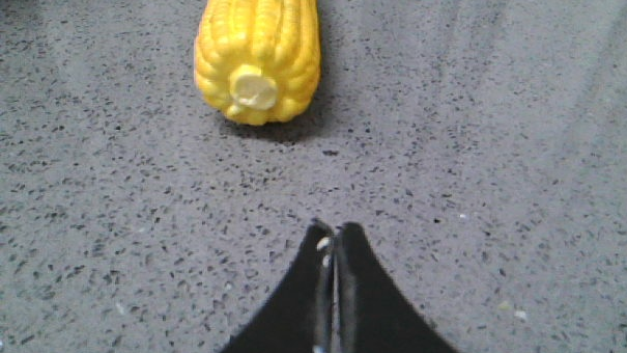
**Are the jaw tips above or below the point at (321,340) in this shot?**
above

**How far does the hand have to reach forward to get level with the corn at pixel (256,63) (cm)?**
8.1 cm

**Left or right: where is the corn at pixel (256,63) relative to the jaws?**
left

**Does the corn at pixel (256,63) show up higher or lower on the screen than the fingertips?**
higher

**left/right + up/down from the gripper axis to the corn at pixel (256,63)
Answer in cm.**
left 2.8 cm, up 2.6 cm

